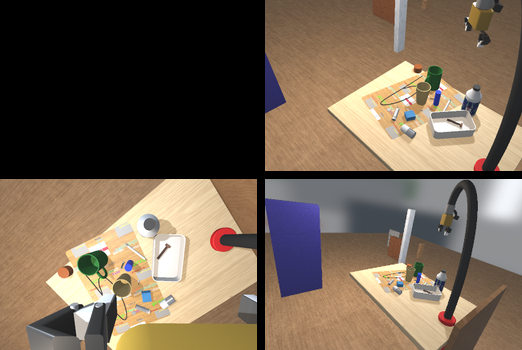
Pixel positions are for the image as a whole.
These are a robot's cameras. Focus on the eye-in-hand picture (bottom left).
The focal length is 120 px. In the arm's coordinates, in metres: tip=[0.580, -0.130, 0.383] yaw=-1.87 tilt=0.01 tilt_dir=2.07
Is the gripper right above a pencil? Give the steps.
Pencil: pixel (135, 251)
Going straight down, the gripper lands at: (148, 250)
Offset right in the picture ~ -0.049 m
Offset up in the picture ~ -0.006 m
Picture right, in the arm's axes = (cos(yaw), sin(yaw)) = (cos(-1.87), sin(-1.87)) = (-0.295, -0.956)
Picture up, in the arm's axes = (-sin(yaw), cos(yaw)) = (0.956, -0.295)
Move = offset right * picture right + offset up * picture up = -0.049 * (-0.295, -0.956) + (-0.006) * (0.956, -0.295) = (0.009, 0.049) m
New position = tip + move = (0.580, -0.130) + (0.009, 0.049) = (0.589, -0.081) m
Length of the move = sqrt(0.009**2 + 0.049**2) = 0.050 m
Lined up (within 0.02 m)? 0.050 >= 0.02, so no
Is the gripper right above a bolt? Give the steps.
Bolt: pixel (163, 250)
Going straight down, the gripper lands at: (148, 250)
Offset right in the picture ~ 0.059 m
Offset up in the picture ~ -0.001 m
Picture right, in the arm's axes = (cos(yaw), sin(yaw)) = (cos(-1.87), sin(-1.87)) = (-0.295, -0.956)
Picture up, in the arm's axes = (-sin(yaw), cos(yaw)) = (0.956, -0.295)
Move = offset right * picture right + offset up * picture up = 0.059 * (-0.295, -0.956) + (-0.001) * (0.956, -0.295) = (-0.018, -0.056) m
New position = tip + move = (0.580, -0.130) + (-0.018, -0.056) = (0.562, -0.186) m
Length of the move = sqrt((-0.018)**2 + (-0.056)**2) = 0.059 m
Lined up (within 0.02 m)? 0.059 >= 0.02, so no
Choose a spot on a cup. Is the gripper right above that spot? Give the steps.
Cup: pixel (122, 286)
Going straight down, the gripper lands at: (148, 250)
Offset right in the picture ~ -0.103 m
Offset up in the picture ~ -0.142 m
Picture right, in the arm's axes = (cos(yaw), sin(yaw)) = (cos(-1.87), sin(-1.87)) = (-0.295, -0.956)
Picture up, in the arm's axes = (-sin(yaw), cos(yaw)) = (0.956, -0.295)
Move = offset right * picture right + offset up * picture up = -0.103 * (-0.295, -0.956) + (-0.142) * (0.956, -0.295) = (-0.105, 0.140) m
New position = tip + move = (0.580, -0.130) + (-0.105, 0.140) = (0.475, 0.010) m
Length of the move = sqrt((-0.105)**2 + 0.140**2) = 0.175 m
Lined up (within 0.02 m)? 0.175 >= 0.02, so no
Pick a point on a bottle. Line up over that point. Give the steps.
Bottle: pixel (148, 225)
Going straight down, the gripper lands at: (148, 250)
Offset right in the picture ~ -0.010 m
Offset up in the picture ~ 0.082 m
Picture right, in the arm's axes = (cos(yaw), sin(yaw)) = (cos(-1.87), sin(-1.87)) = (-0.295, -0.956)
Picture up, in the arm's axes = (-sin(yaw), cos(yaw)) = (0.956, -0.295)
Move = offset right * picture right + offset up * picture up = -0.010 * (-0.295, -0.956) + 0.082 * (0.956, -0.295) = (0.081, -0.015) m
New position = tip + move = (0.580, -0.130) + (0.081, -0.015) = (0.661, -0.145) m
Length of the move = sqrt(0.081**2 + (-0.015)**2) = 0.082 m
Lined up already (within 0.02 m)? 0.082 >= 0.02, so no
